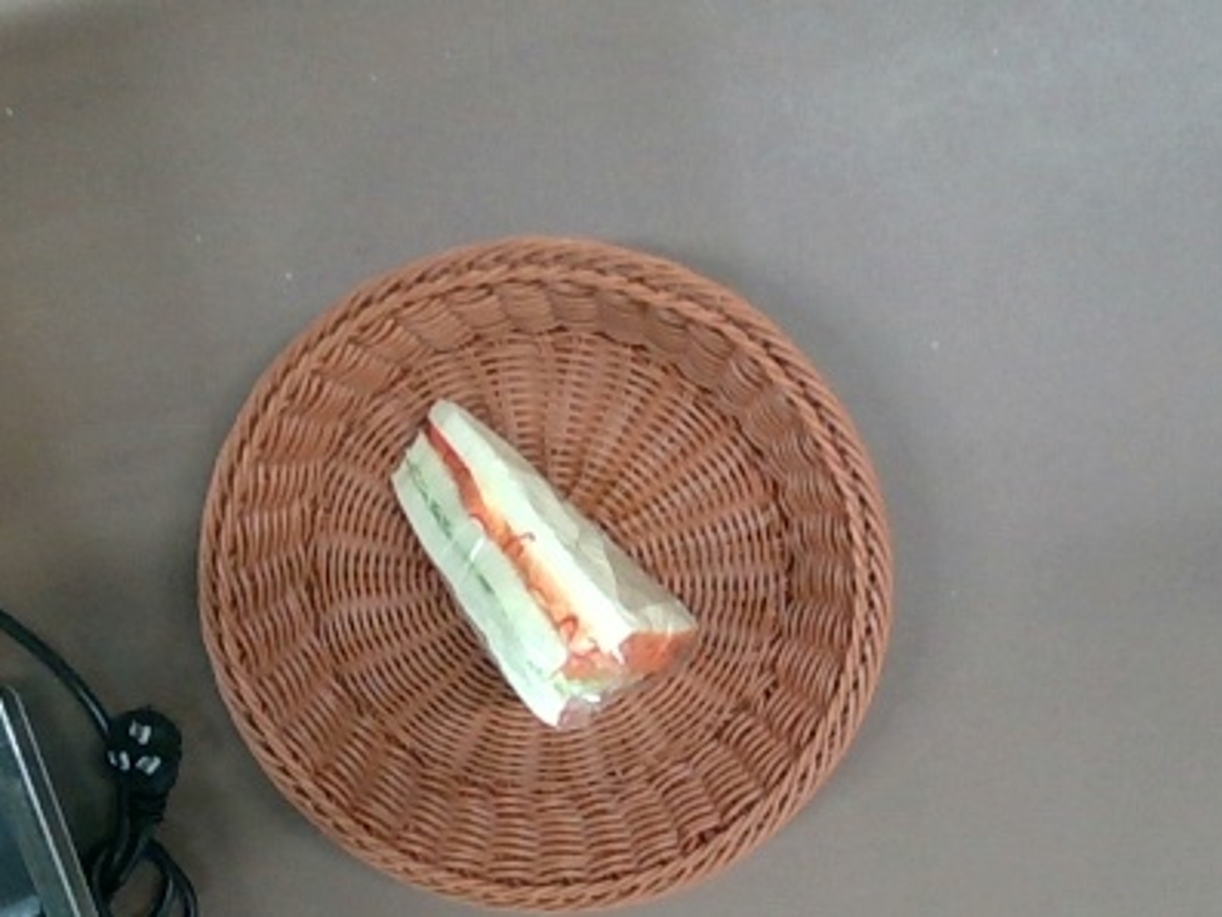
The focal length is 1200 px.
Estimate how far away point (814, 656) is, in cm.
52.6
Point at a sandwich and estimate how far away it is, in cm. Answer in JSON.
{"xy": [534, 567], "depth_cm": 45.5}
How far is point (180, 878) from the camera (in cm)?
59.6
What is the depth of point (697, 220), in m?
0.515
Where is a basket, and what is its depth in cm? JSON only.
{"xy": [318, 715], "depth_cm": 54.8}
